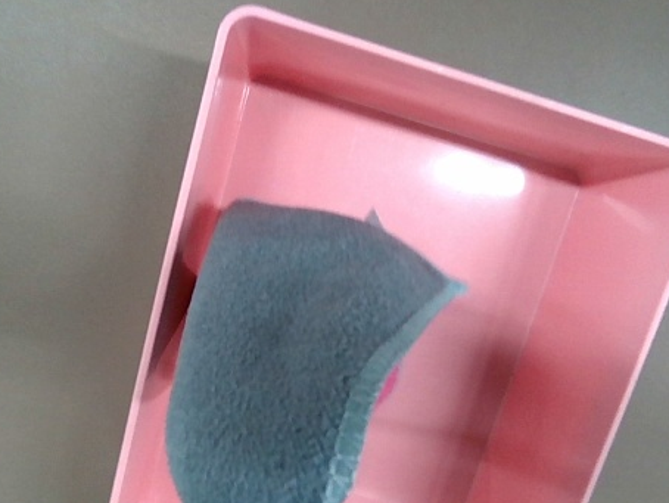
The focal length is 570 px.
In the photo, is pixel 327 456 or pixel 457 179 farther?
pixel 457 179

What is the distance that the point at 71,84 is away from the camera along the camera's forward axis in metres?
0.329

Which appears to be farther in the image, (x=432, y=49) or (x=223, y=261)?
(x=432, y=49)

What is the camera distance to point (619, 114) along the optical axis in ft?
1.205

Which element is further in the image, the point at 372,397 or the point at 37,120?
the point at 37,120

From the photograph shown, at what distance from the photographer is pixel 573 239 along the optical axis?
35.8 centimetres

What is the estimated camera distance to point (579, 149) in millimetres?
304

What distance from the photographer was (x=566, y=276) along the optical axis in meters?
0.354

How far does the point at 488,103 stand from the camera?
0.270 meters

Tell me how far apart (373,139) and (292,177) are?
0.054 meters

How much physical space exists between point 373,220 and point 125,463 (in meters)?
0.195

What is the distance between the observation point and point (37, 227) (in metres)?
0.338

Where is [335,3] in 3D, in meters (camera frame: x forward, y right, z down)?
(0.340, 0.000, -0.143)

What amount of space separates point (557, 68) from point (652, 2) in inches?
2.69

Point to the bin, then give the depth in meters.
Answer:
(640, 314), 0.284 meters

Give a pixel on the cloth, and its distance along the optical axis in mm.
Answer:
(286,404), 123 mm

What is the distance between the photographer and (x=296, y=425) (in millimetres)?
120

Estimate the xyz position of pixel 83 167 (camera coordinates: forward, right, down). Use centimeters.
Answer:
(33.6, -15.0, -5.0)

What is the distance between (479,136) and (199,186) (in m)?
0.168
